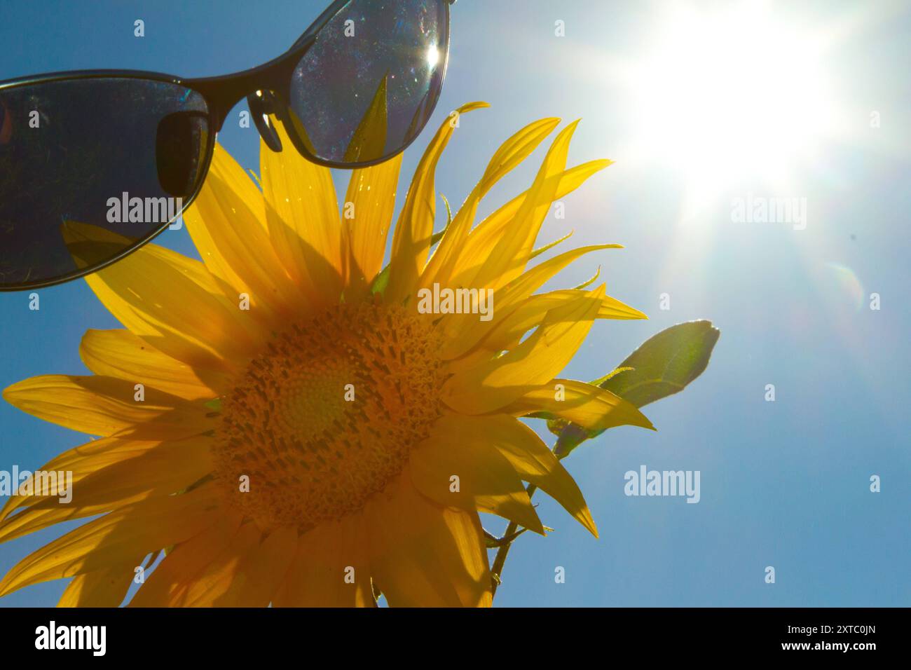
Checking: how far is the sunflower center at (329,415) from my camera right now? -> It's about 30.1cm away.
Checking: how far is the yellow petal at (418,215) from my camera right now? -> It's about 30.0cm away.
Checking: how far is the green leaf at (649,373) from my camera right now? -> It's about 28.1cm away.
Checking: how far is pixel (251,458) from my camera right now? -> It's about 30.5cm away.
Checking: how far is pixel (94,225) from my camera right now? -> It's about 29.4cm away.
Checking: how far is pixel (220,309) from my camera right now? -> It's about 32.3cm away.
